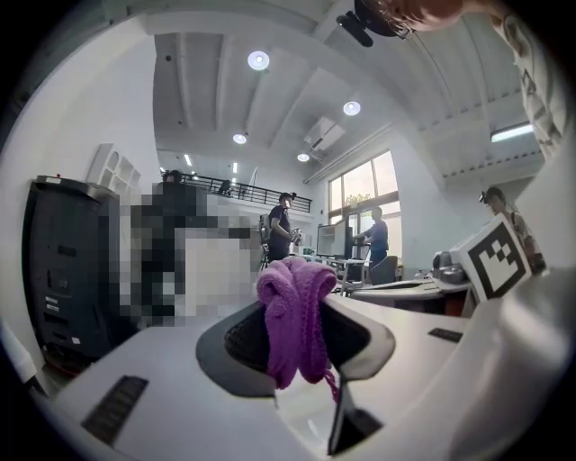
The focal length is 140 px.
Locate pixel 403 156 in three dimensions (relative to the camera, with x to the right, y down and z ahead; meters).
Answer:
(3.271, -2.113, 2.966)

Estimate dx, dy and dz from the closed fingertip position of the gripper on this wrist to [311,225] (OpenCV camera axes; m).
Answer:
(1.079, -0.246, 6.606)

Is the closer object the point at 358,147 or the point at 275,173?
the point at 358,147

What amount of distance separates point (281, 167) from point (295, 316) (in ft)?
23.62

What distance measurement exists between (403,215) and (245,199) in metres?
5.95

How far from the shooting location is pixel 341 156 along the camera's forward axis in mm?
4743

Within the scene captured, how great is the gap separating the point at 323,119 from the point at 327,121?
0.476ft

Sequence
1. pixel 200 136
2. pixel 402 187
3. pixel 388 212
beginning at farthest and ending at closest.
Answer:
1. pixel 200 136
2. pixel 388 212
3. pixel 402 187

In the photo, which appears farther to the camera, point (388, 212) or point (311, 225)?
point (311, 225)

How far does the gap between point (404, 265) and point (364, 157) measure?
400.1cm

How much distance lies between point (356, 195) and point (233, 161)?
18.468ft

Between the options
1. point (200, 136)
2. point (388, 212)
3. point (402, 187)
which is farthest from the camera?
point (200, 136)

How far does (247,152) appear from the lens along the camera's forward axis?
18.968ft

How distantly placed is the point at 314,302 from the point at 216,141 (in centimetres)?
710.8

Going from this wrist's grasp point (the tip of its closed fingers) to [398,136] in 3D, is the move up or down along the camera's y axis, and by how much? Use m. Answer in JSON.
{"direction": "up", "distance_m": 2.906}

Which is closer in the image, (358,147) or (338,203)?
(358,147)

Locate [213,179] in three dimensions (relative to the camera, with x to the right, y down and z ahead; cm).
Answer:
(-334.5, -218.9, 533.4)

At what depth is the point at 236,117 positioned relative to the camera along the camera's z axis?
440.5 centimetres

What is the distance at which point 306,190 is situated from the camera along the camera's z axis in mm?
7043

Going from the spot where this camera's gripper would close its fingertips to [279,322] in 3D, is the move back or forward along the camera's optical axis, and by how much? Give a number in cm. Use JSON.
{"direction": "back", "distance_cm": 3.4}

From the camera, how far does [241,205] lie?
5.72 meters

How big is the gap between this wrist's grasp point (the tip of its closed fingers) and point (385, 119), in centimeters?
547.3

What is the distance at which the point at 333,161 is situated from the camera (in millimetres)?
5166

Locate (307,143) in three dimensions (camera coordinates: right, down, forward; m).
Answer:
(0.774, -3.847, 5.488)

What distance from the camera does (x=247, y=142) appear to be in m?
5.63

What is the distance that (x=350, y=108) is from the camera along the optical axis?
302.1 centimetres

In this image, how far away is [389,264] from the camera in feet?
3.69
